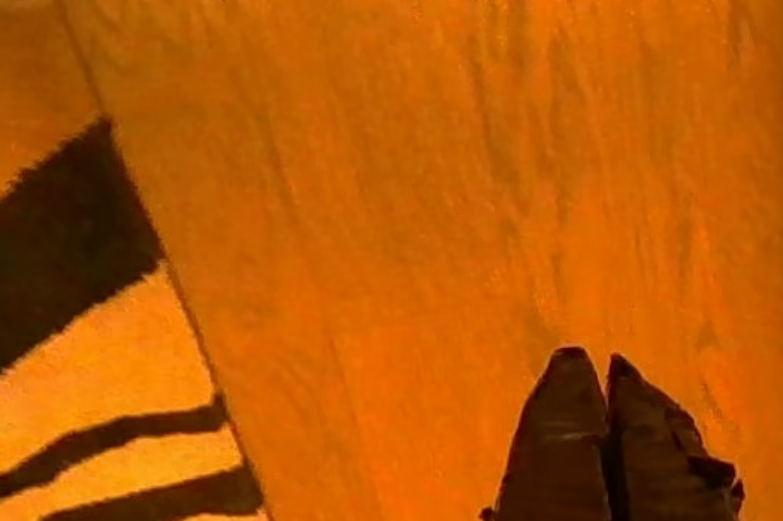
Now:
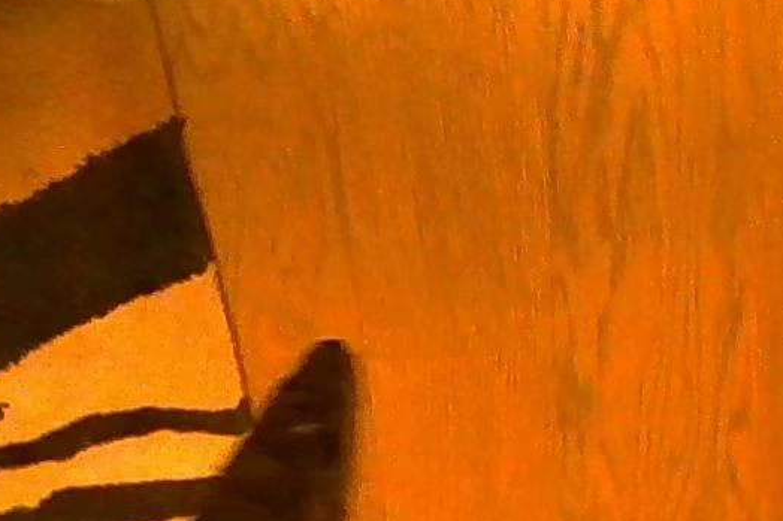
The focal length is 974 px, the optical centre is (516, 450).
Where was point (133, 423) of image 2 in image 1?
[110, 435]
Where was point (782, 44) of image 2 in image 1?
out of view
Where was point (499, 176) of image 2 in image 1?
[433, 129]
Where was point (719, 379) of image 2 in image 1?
[680, 299]
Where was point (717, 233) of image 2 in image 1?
[655, 153]
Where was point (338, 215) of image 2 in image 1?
[280, 193]
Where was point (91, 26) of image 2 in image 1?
[3, 37]
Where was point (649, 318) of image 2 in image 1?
[602, 249]
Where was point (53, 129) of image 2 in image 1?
out of view
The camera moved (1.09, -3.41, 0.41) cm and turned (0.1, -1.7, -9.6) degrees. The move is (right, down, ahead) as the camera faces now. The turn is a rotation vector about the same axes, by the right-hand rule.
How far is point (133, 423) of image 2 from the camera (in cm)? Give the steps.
Match in image 1: (110, 435)
Lens distortion: small
Corrected for the turn = (110, 435) rotated by (-0.1, 1.7, 9.6) degrees = (151, 373)
Shift in y = 373 − 423 = -50 px
Pixels from centre = 373 − 450 = -77 px
Depth = (focal length × move down − pixels from centre × move ahead) ÷ shift = (974 × (-3.41) − (-77) × 0.41) ÷ (-50) = (-3321.34 − (-31.57)) ÷ (-50) = -3289.77 ÷ (-50) = 65.8 cm
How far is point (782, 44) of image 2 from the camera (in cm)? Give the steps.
Match in image 1: out of view, so can't triangulate
Estimated depth ≈ 58.3 cm
